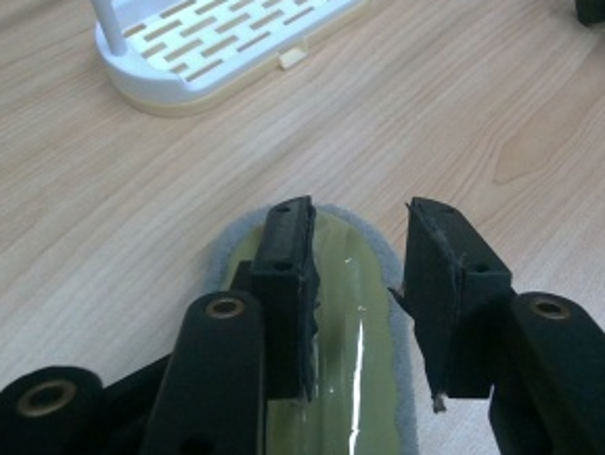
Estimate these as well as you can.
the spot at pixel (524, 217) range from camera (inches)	9
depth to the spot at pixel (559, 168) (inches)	9
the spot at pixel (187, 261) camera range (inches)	8
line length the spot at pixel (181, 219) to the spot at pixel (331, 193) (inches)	3
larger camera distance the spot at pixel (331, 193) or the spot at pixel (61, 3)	spot at pixel (61, 3)
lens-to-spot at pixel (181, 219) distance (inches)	8
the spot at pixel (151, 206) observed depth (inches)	8
